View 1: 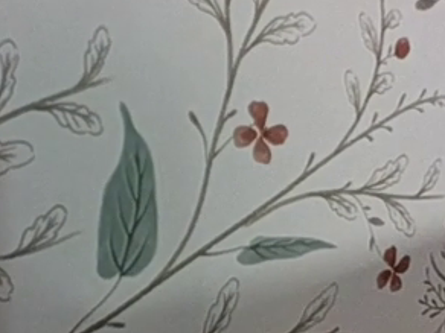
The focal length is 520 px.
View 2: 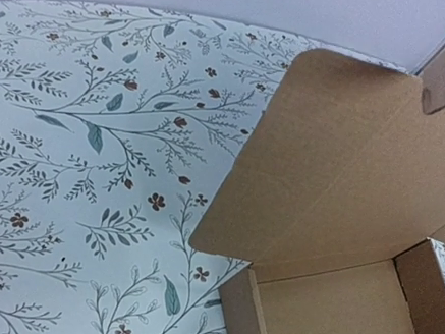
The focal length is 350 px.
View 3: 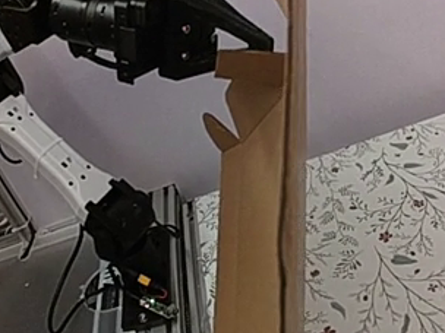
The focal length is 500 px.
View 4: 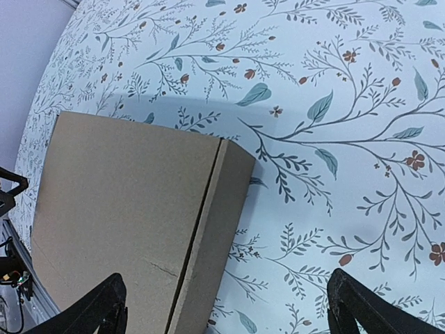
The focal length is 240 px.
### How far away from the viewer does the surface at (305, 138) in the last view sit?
0.18 m.

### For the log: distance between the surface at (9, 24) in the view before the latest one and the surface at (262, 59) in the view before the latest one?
0.27 m.

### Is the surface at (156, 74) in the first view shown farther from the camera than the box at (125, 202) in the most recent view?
No.

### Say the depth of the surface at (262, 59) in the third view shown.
0.33 m.

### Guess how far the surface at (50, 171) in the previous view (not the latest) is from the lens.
0.62 m.

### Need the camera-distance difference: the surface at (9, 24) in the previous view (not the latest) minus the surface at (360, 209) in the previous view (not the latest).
-0.24 m.

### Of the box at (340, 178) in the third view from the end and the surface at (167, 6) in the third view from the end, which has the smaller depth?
The box at (340, 178) in the third view from the end.

